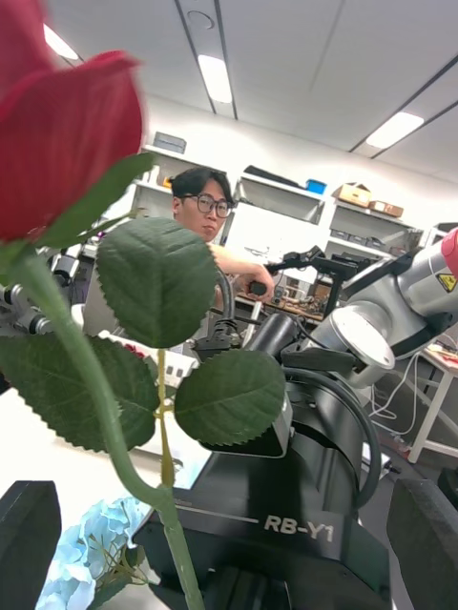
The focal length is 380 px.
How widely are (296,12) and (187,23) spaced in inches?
41.63

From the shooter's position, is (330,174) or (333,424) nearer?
(333,424)

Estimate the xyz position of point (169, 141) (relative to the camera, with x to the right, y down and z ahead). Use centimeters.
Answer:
(-81.9, -233.8, 530.7)

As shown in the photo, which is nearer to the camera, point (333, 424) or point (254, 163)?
point (333, 424)

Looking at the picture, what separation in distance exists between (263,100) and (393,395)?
12.072 ft

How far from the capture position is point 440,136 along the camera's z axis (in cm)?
425.9

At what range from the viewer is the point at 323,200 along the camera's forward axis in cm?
526.4

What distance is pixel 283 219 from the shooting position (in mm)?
2850

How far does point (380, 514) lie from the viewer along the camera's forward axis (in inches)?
76.28

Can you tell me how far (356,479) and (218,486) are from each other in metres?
0.082

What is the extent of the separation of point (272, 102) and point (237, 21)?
145.6cm

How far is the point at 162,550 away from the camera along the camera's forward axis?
17.1 centimetres

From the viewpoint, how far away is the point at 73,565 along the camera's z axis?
1.248 feet

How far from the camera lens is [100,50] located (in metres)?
4.349

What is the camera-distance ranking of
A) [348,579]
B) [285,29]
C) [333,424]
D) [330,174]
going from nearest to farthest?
[348,579], [333,424], [285,29], [330,174]

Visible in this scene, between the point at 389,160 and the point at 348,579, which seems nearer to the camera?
the point at 348,579

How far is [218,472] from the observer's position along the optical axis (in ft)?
0.652

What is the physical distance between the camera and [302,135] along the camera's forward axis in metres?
5.357

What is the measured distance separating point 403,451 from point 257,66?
379.1 centimetres

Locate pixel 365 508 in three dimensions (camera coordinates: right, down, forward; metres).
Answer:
(0.731, 1.073, 1.951)

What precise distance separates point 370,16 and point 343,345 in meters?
3.359

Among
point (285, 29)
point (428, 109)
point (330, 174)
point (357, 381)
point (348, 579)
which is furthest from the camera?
point (330, 174)

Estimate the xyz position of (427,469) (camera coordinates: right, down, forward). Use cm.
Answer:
(135.0, 110.6, 248.8)
